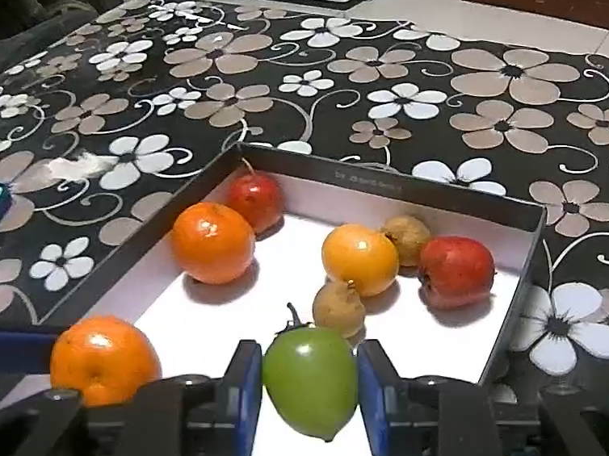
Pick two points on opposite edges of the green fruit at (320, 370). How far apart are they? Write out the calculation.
True span ≈ 2.3 cm
Edge pixels: (278, 413), (348, 344)
Span in the image = sqrt((348 - 278)^2 + (413 - 344)^2) = 98 px
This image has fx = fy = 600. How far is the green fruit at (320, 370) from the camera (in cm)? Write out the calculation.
Distance from the camera = focal length * true span / span in the image = 600 * 2.3 / 98 = 14.1 cm
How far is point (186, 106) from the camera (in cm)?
47.5
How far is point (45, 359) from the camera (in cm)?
19.5
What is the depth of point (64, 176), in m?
0.419
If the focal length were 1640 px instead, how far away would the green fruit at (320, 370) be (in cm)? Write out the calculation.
Distance from the camera = focal length * true span / span in the image = 1640 * 2.3 / 98 = 38.5 cm
